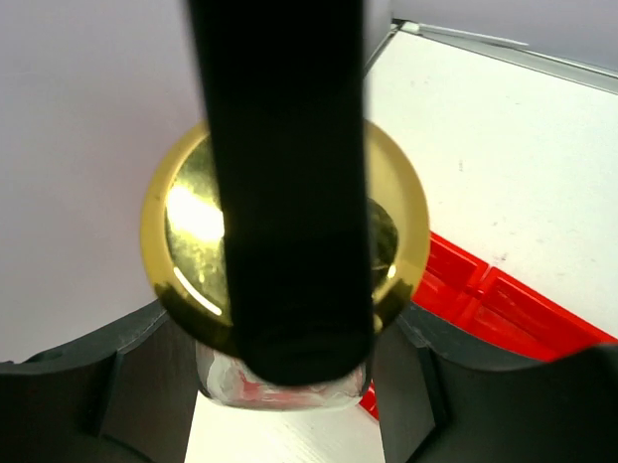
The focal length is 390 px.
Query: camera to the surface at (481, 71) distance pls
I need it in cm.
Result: about 57.1 centimetres
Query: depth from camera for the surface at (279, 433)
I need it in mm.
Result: about 405 millimetres
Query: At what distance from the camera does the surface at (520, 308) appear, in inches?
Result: about 14.9 inches
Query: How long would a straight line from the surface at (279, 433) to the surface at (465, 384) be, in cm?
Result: about 40.2 centimetres
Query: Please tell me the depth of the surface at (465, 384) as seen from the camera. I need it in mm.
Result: about 56 millimetres
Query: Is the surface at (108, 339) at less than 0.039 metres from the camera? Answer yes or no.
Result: no
